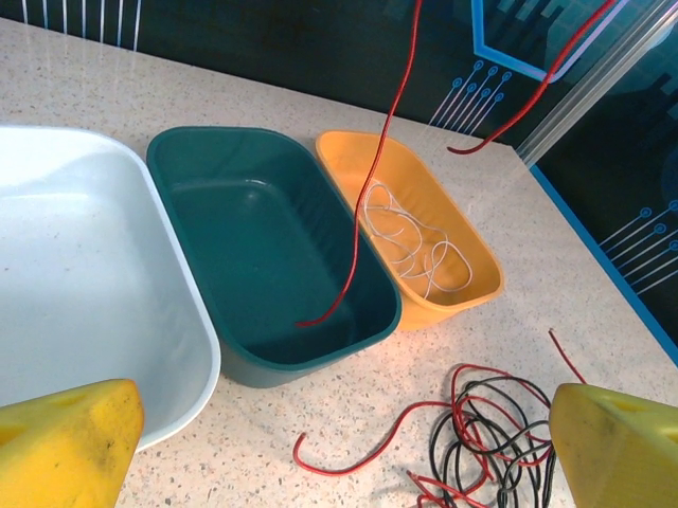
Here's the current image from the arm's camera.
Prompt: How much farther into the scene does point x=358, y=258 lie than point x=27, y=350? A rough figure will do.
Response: 12 centimetres

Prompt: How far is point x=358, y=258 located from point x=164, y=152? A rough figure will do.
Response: 19 centimetres

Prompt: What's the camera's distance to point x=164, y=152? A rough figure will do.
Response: 36 centimetres

